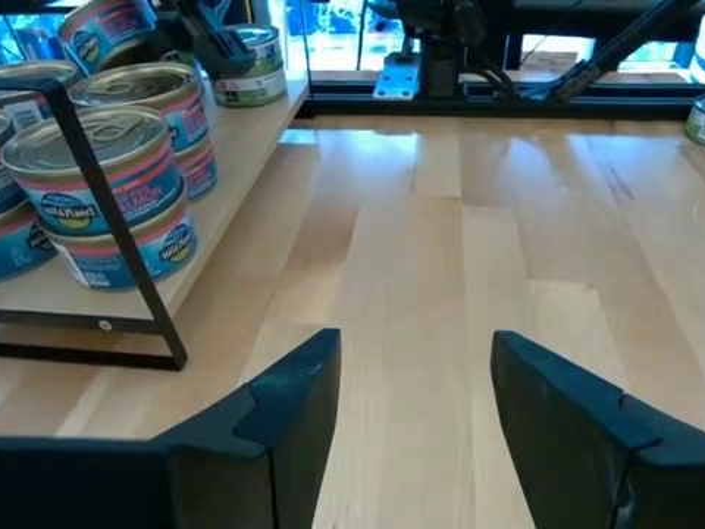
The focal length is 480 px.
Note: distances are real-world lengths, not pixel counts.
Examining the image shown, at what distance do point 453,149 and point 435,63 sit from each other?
0.397ft

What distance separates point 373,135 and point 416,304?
0.28m

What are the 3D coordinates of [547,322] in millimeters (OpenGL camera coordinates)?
(132, -39, -314)

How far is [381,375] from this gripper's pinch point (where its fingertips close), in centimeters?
18.8

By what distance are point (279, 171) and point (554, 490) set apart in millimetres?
454

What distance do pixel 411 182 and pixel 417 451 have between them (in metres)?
0.28

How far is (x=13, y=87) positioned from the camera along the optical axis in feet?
0.64

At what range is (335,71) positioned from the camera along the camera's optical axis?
2.192ft

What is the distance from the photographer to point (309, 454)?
0.235 ft

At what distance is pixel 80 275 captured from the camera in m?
0.29

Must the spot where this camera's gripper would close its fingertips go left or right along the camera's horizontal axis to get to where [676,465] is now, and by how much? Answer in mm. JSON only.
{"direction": "right", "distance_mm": 21}

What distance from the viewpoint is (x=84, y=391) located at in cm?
29.6

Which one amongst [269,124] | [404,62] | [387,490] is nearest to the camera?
[387,490]

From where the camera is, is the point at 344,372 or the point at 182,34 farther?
the point at 182,34

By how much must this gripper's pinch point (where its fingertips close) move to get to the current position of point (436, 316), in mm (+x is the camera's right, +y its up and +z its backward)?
(43, -16, -216)

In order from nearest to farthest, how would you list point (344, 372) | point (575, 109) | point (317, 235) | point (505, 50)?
point (344, 372)
point (317, 235)
point (575, 109)
point (505, 50)

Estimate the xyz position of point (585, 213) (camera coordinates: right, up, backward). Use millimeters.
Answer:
(205, 44, -408)

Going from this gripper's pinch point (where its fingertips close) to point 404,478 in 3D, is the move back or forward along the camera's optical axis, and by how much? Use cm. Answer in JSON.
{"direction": "forward", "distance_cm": 13.1}

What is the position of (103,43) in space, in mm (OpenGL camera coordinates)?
(-206, 183, -402)

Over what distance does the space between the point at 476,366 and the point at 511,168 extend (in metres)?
0.26

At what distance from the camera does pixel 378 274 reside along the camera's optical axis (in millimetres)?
363

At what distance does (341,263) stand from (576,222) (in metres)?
0.20

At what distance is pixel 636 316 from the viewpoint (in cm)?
31.2

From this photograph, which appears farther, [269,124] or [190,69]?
[269,124]

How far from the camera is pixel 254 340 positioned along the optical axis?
319 mm

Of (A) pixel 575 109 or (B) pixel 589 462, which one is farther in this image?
(A) pixel 575 109

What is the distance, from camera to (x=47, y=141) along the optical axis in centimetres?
27.2
